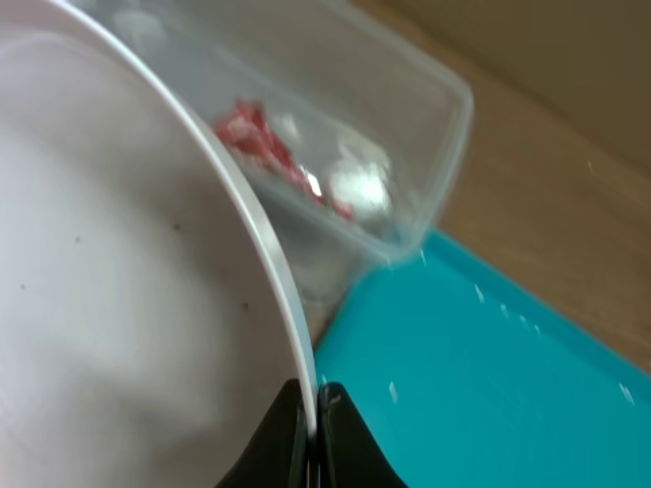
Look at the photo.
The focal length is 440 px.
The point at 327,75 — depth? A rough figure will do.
about 38 cm
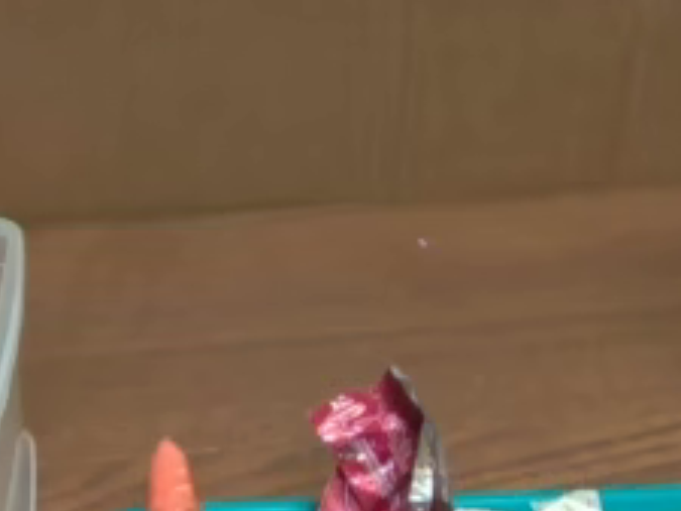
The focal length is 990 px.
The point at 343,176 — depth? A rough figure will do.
about 64 cm
